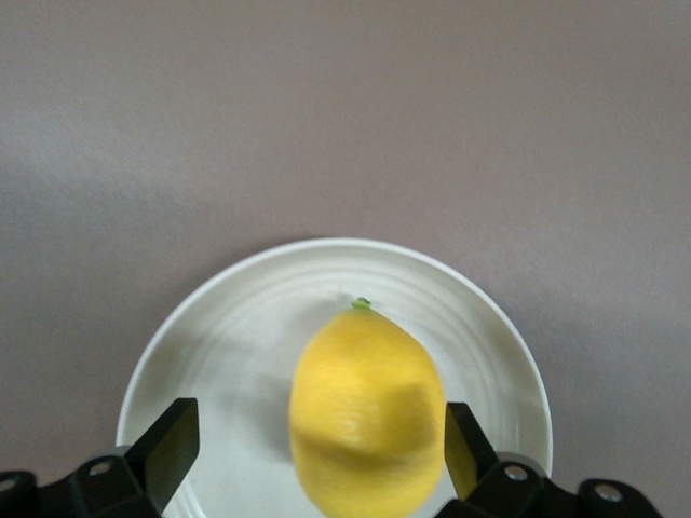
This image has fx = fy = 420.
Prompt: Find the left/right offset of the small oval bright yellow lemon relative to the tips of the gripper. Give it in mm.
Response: right 18

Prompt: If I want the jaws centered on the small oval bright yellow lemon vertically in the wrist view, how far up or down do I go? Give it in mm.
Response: up 13

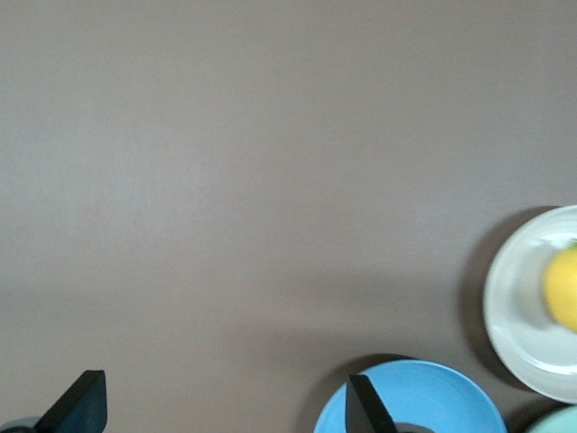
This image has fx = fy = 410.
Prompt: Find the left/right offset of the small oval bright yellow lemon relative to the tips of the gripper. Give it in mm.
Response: right 318

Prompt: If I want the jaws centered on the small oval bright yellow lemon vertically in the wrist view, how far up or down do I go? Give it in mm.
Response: up 11

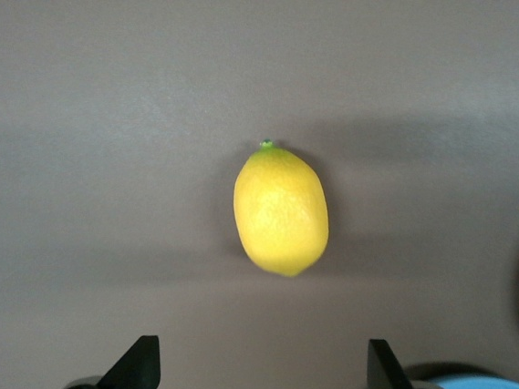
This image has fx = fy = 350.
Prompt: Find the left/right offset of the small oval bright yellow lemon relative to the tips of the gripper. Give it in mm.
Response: right 5

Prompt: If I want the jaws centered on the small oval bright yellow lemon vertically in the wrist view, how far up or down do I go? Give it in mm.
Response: up 74

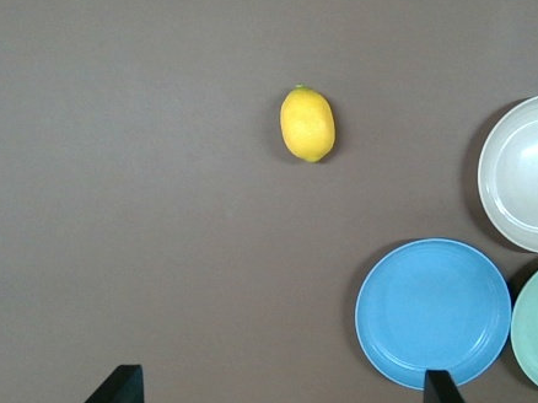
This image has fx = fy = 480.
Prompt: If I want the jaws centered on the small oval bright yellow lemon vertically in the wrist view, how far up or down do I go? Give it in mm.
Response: up 140

